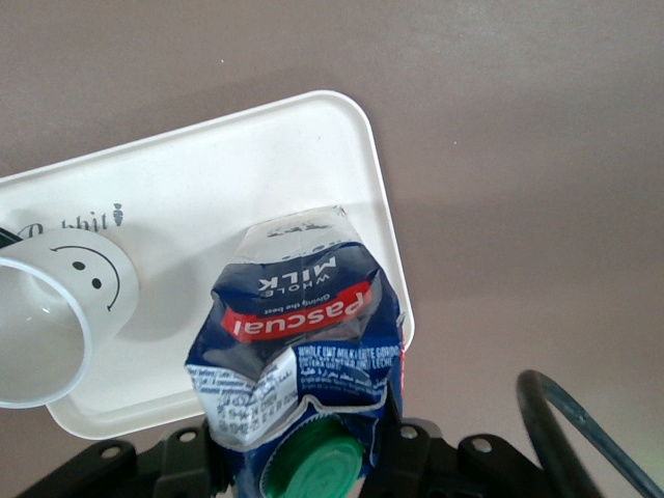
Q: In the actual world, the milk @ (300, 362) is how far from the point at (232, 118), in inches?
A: 8.7 in
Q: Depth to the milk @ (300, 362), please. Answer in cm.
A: 10.0 cm
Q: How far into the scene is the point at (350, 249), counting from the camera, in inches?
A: 5.8 in
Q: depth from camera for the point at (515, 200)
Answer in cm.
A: 31.3 cm
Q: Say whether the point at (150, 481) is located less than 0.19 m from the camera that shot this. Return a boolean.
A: true
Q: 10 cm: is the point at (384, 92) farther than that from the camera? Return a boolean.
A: true
